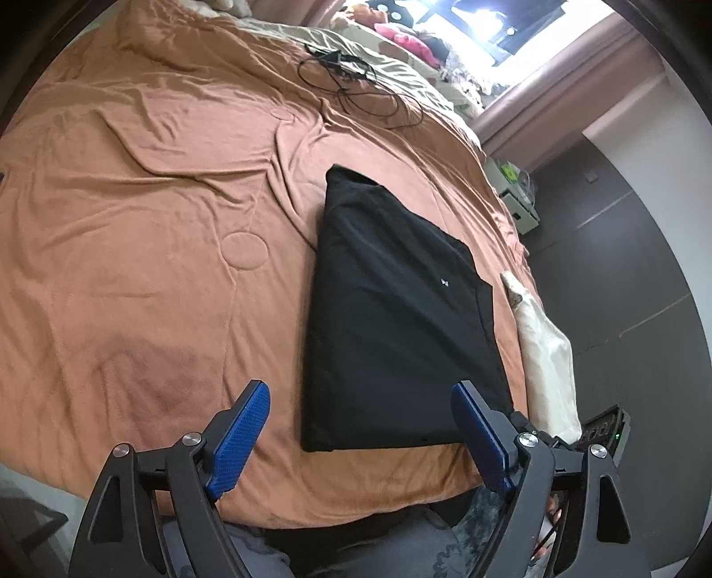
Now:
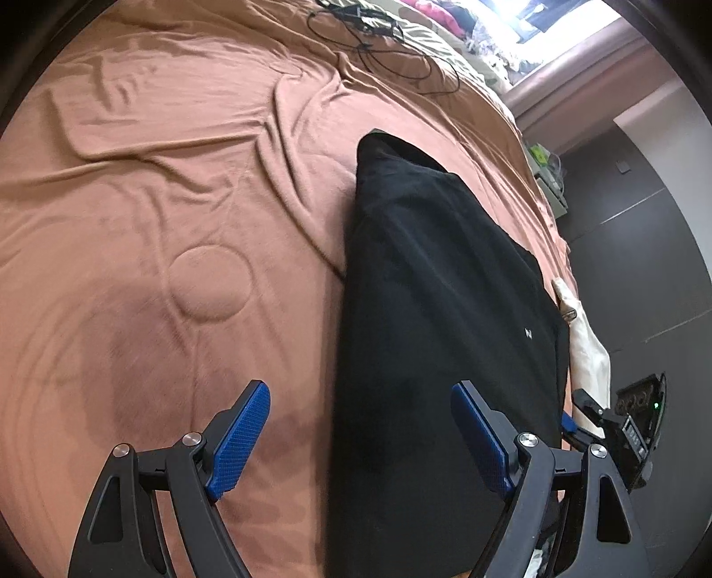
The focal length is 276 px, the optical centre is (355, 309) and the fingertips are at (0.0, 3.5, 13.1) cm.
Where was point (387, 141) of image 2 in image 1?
[341, 171]
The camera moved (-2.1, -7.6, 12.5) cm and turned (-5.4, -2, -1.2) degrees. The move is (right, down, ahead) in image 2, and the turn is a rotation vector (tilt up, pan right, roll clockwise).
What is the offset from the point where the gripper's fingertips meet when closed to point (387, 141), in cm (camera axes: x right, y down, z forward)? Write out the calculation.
Match in image 1: (341, 171)
Lens distortion: too large to triangulate
Depth: about 23.7 cm
Right of the camera: about 3.2 cm
Down from the camera: about -16.8 cm
Offset = (right, down, depth) - fingertips = (3.2, -16.8, 23.7) - (0.0, 3.5, 13.1) = (3.2, -20.3, 10.6) cm
Is that point where the fingertips would close? no
